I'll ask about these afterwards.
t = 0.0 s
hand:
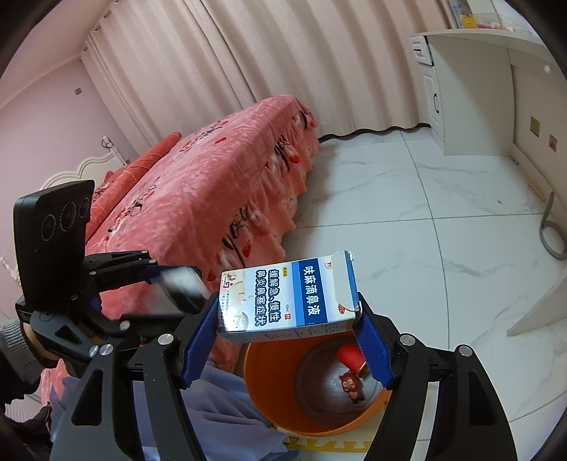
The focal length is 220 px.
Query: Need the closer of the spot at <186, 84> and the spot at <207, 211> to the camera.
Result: The spot at <207, 211>
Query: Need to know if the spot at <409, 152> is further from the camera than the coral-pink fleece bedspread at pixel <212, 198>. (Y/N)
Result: Y
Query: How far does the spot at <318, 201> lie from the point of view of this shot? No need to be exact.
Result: 1108 millimeters
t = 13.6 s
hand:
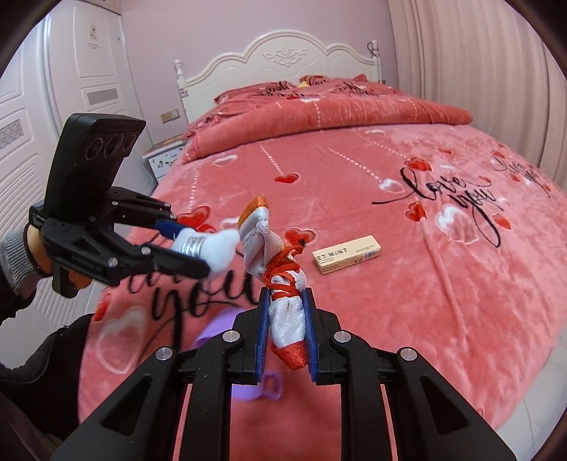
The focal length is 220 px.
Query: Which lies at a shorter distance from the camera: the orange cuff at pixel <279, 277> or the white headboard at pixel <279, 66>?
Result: The orange cuff
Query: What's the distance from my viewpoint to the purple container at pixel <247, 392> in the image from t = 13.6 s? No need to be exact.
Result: 153 millimeters
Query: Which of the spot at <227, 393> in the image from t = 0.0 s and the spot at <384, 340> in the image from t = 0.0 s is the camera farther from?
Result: The spot at <227, 393> in the image from t = 0.0 s
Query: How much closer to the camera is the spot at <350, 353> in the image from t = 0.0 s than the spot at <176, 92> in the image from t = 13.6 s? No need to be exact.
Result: 962 millimeters
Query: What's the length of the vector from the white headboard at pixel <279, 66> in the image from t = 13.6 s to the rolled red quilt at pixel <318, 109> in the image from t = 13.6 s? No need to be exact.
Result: 1239 millimeters
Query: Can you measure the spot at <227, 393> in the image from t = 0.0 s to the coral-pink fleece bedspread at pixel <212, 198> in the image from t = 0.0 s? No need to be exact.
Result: 492 millimeters
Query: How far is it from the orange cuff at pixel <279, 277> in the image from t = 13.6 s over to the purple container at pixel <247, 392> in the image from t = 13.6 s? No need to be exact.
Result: 118 millimeters
